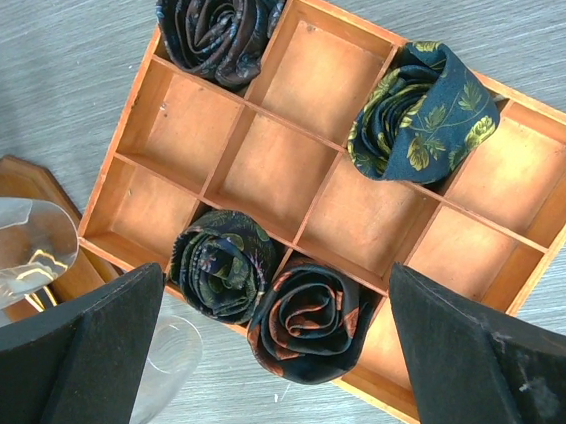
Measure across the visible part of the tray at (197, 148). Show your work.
True size ~ 34.3 cm
Edge pixels: (135, 80), (530, 291)
Size in the image = sqrt((530 - 135)**2 + (291 - 80)**2) = 448 px
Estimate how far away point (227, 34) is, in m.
0.28
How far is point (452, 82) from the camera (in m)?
0.25
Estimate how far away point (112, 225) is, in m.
0.38
